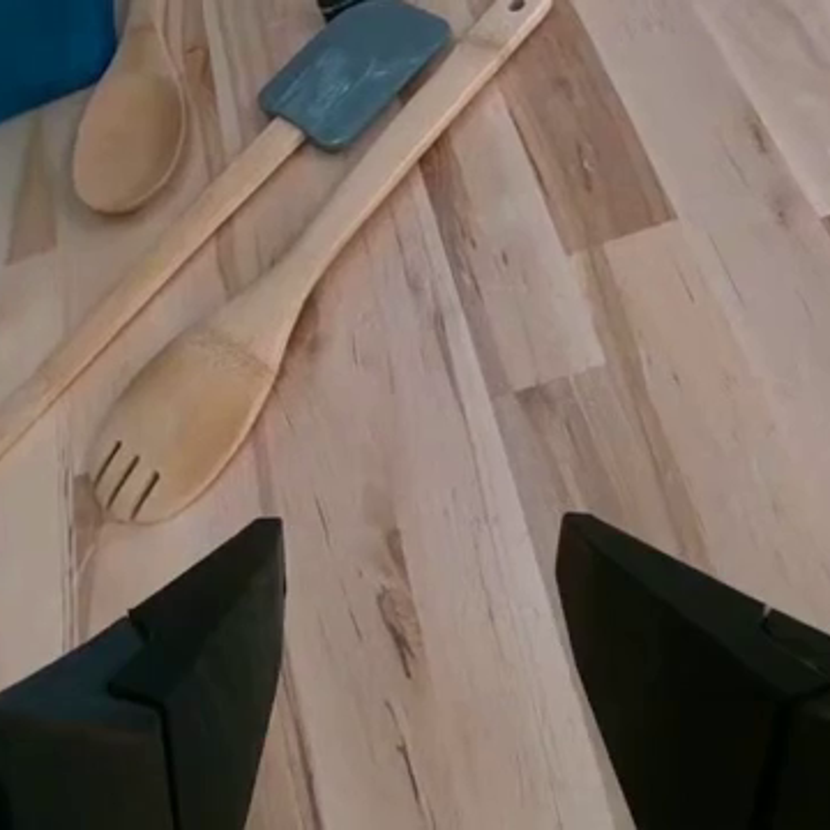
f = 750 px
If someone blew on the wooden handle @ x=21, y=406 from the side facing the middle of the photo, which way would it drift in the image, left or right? left
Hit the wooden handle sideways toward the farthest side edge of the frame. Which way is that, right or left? right
